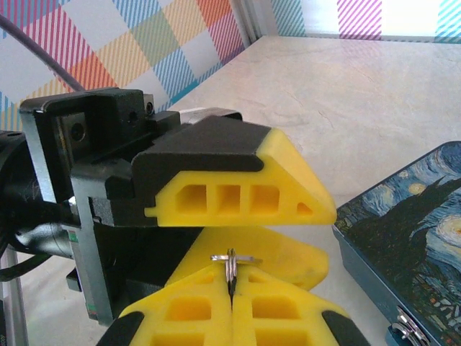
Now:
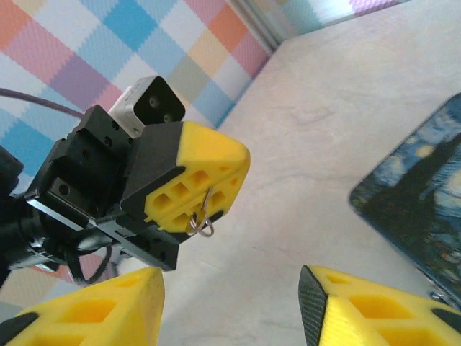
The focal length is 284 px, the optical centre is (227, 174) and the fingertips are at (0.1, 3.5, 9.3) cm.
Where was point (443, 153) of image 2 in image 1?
[435, 196]
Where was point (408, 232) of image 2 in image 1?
[394, 267]
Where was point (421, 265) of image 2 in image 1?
[407, 306]
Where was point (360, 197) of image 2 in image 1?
[345, 219]
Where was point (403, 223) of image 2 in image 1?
[389, 257]
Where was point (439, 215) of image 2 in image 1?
[428, 257]
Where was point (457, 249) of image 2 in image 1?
[446, 296]
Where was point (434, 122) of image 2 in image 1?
[428, 162]
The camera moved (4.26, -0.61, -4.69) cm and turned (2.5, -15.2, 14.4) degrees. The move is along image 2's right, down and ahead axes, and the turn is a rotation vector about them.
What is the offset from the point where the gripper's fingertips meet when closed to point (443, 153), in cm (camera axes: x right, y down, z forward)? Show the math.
Same point in image 1: (435, 196)
Lens distortion: small
With the camera's turn undone = (435, 196) rotated by (-2.5, 15.2, -14.4) degrees = (583, 137)
Shift in x = 583 - 443 = 140 px
Pixels from centre = 583 - 227 = 356 px
Depth = (focal length * move right - pixels from centre * move ahead) / shift = (284 * 4.26 - 356 * (-4.69)) / 140 = (1209.84 - (-1669.64)) / 140 = 2879.48 / 140 = 20.6 cm
Right of the camera ~ 15.9 cm
Down from the camera ~ -1.5 cm
Offset = (right, down, depth) - fingertips = (15.9, -1.5, 20.6) - (0.1, 3.5, 9.3) = (15.8, -5.0, 11.3) cm
Would closing now pinch that exact spot? no
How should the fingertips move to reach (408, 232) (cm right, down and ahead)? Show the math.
Same point in image 1: (394, 267)
Lens distortion: small
With the camera's turn undone = (394, 267) rotated by (-2.5, 15.2, -14.4) degrees = (548, 238)
Shift in x = 548 - 408 = 140 px
Pixels from centre = 548 - 227 = 321 px
Depth = (focal length * move right - pixels from centre * move ahead) / shift = (284 * 4.26 - 321 * (-4.69)) / 140 = (1209.84 - (-1505.49)) / 140 = 2715.33 / 140 = 19.4 cm
Right of the camera = (x - centre x) * depth / focal length = (408 - 227) * 19.4 / 284 = 12.4 cm
Down from the camera = (y - centre y) * depth / focal length = (232 - 174) * 19.4 / 284 = 4.0 cm
Offset = (right, down, depth) - fingertips = (12.4, 4.0, 19.4) - (0.1, 3.5, 9.3) = (12.3, 0.5, 10.1) cm
Would closing now pinch that exact spot? no
